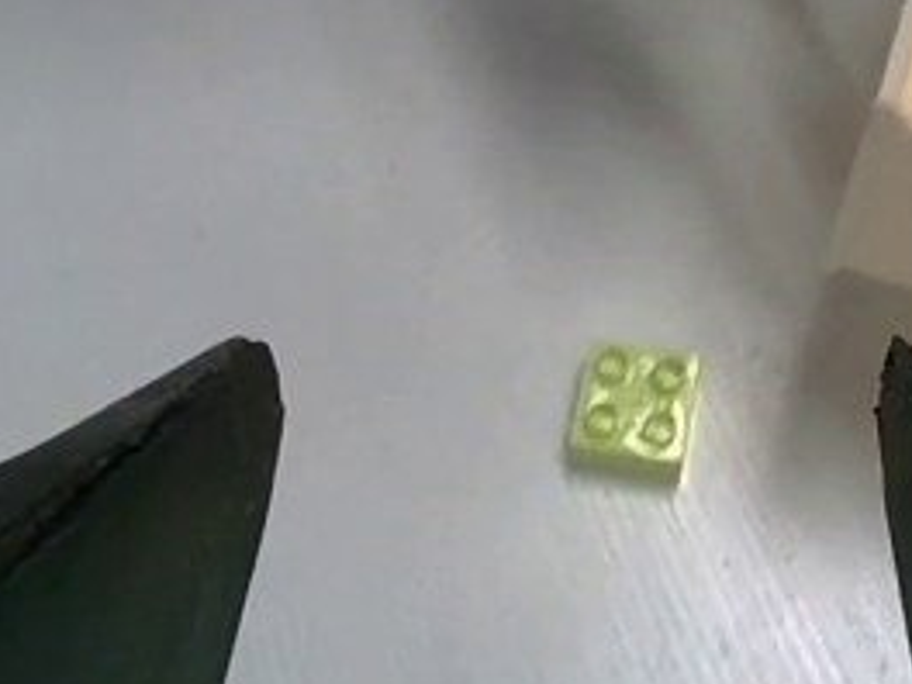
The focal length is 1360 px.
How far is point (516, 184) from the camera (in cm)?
42.5
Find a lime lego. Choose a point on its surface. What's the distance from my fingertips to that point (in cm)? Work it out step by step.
Where the fingertips would meet: pixel (575, 378), depth ≈ 14.9 cm
Lime lego: pixel (633, 409), depth ≈ 37.3 cm
Ahead = object depth - fingertip depth = 37.3 - 14.9 = 22.4 cm
Right of the fingertips ≈ 0.6 cm
Down from the fingertips ≈ 3.3 cm
Straight-line distance = sqrt(ahead^2 + right^2 + down^2) = sqrt(22.4^2 + 0.6^2 + 3.3^2) = 22.6 cm
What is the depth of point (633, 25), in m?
0.45
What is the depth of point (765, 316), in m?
0.41
